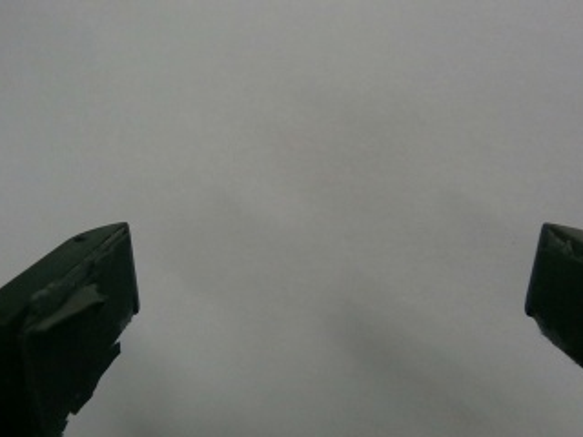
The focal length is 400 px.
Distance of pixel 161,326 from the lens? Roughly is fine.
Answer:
16 cm
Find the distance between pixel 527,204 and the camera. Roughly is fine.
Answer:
17 cm
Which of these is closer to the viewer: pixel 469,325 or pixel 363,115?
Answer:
Pixel 469,325
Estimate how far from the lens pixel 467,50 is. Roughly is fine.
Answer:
21 cm
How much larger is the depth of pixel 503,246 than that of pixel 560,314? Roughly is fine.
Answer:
8 cm
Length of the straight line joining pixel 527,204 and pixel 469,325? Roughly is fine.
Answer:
6 cm
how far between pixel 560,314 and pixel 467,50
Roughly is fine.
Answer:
17 cm
